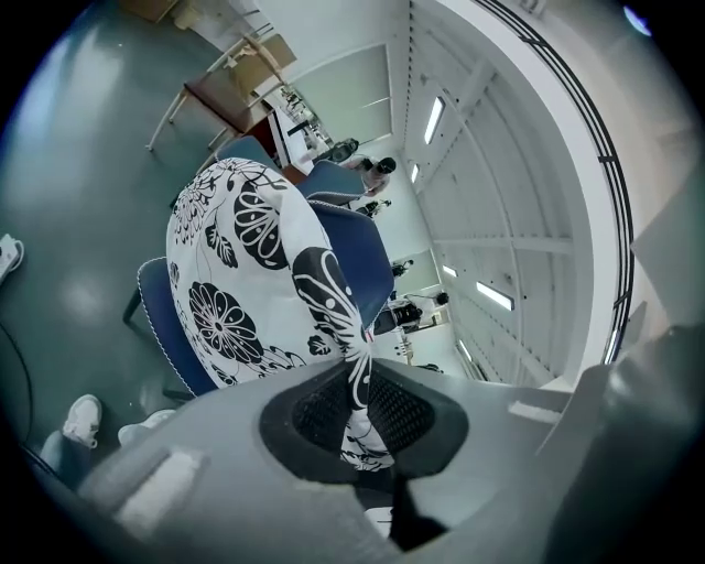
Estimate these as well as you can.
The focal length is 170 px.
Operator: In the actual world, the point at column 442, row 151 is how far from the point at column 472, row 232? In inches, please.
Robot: Estimated: 69.8 in.
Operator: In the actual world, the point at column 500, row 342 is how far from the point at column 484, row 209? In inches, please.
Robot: Estimated: 109.2 in.
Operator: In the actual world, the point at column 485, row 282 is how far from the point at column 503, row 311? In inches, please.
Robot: Estimated: 29.7 in.
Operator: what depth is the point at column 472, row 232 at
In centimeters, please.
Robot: Close to 295.1 cm.
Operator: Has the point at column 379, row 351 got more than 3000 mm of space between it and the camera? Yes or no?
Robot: yes
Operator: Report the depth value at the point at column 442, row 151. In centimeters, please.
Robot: The camera is 262.1 cm from the point at column 442, row 151.
